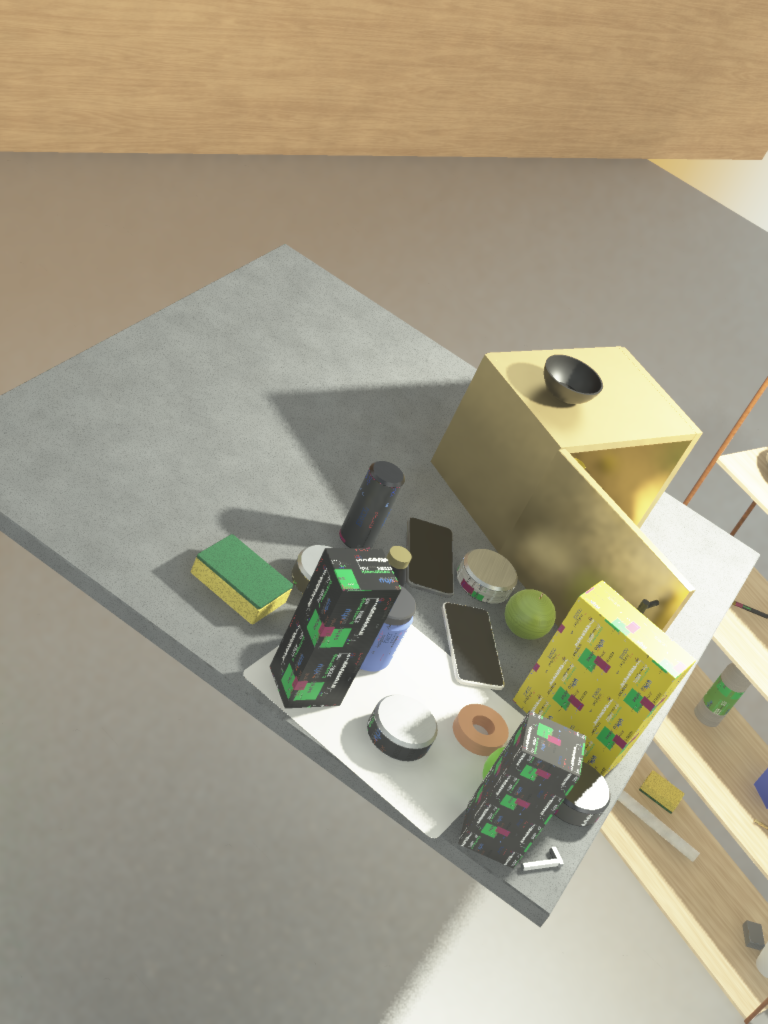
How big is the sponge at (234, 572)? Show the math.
Physical size ≈ 12.0 cm
Endpoints: (207, 549), (276, 608)
Apparent size = √((276 - 207)² + (608 - 549)²) = 91 px
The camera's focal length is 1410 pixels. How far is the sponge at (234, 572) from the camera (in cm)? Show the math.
Depth = focal length × physical size / apparent size = 1410 × 12.0 / 91 = 185.9 cm
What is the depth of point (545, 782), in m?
1.602
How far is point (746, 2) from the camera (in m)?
5.676
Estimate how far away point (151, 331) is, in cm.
223.5
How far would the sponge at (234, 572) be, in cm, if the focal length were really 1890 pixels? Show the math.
Depth = focal length × physical size / apparent size = 1890 × 12.0 / 91 = 249.2 cm
